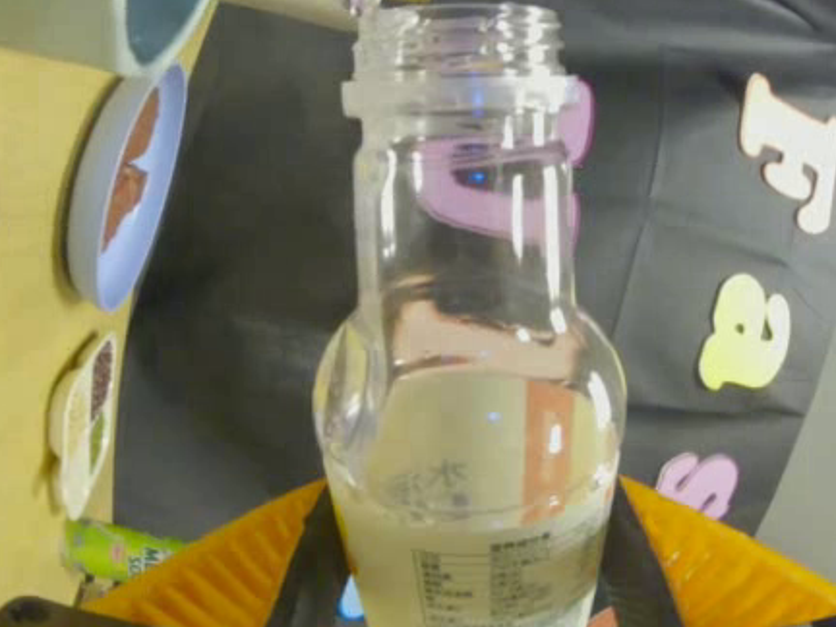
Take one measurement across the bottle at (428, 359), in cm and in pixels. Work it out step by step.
True span ~ 5.5 cm
Edge pixels: (322, 359), (616, 359)
Span in pixels = 616 - 322 = 294 px
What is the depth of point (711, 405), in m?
1.203
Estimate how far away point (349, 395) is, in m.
0.110
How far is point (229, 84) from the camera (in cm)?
82.5
